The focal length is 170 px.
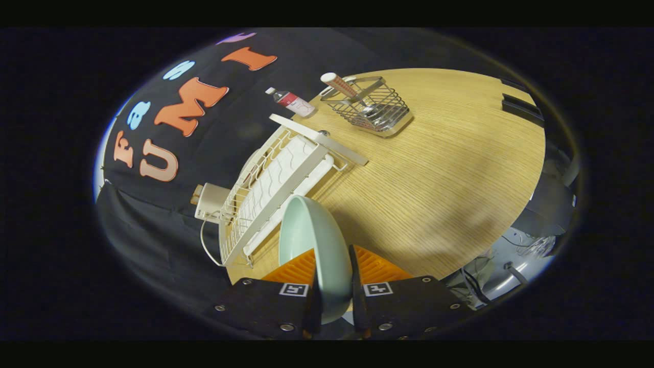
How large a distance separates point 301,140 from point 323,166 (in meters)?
0.122

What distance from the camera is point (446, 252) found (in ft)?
0.442

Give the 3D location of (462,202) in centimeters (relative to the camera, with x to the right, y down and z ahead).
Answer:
(14.9, 1.5, 14.7)

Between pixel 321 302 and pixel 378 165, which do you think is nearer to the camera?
pixel 321 302

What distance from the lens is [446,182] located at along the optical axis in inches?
6.67

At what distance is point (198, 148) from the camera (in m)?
0.585

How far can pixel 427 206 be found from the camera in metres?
0.172

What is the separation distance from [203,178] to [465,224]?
3.261 ft

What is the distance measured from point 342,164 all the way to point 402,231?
0.550ft

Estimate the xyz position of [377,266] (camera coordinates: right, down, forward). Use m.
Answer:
(0.031, 0.058, 0.099)

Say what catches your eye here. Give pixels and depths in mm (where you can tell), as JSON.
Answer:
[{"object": "pale green round ceramic plate", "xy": [311, 240]}, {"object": "wooden worktop", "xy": [434, 179], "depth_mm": 181}, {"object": "spoon", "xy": [345, 87]}]

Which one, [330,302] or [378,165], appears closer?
[330,302]

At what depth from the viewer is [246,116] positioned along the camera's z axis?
23.72 inches

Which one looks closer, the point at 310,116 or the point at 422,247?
the point at 422,247

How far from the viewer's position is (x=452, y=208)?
0.152 metres

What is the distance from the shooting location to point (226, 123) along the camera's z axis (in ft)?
1.899

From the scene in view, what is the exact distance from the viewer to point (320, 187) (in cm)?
29.3

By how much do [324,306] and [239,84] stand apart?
813 mm
